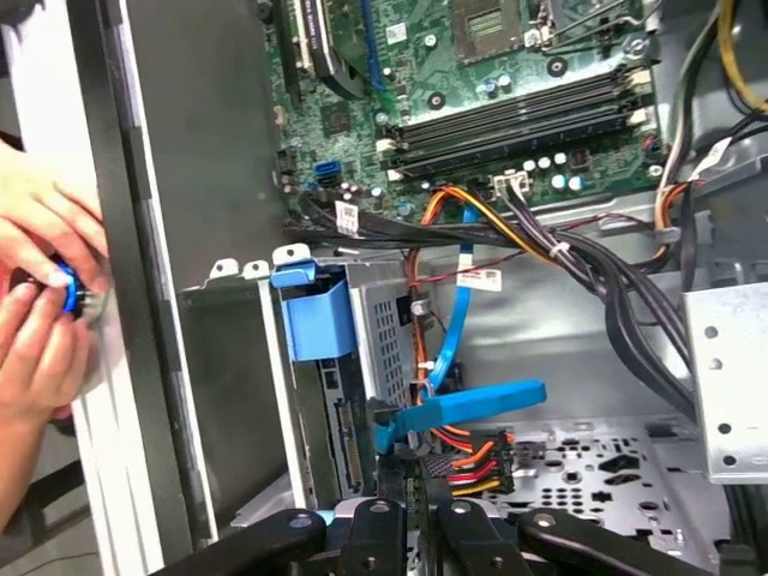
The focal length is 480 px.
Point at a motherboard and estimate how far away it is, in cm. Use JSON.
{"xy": [403, 96], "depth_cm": 31.8}
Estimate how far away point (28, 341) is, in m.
0.39
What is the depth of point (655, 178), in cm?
27.1
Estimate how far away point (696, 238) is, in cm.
21.3
